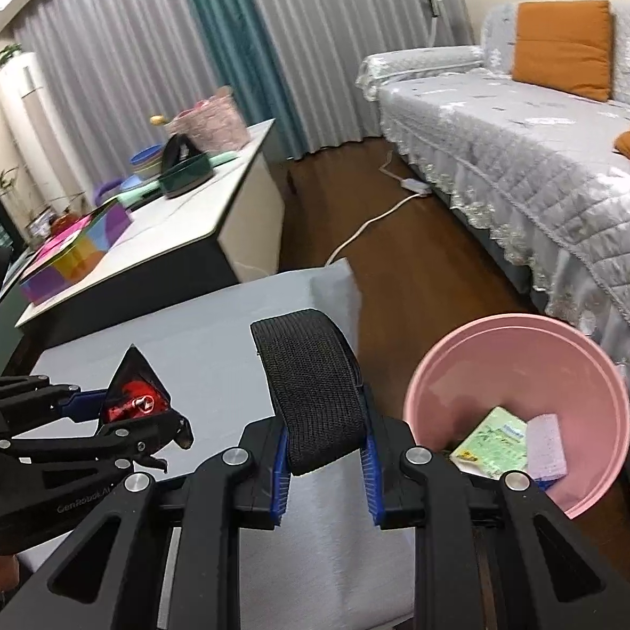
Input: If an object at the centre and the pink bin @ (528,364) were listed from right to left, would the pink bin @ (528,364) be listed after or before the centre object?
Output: Before.
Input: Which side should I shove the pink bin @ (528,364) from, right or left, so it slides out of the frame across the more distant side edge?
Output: Right.
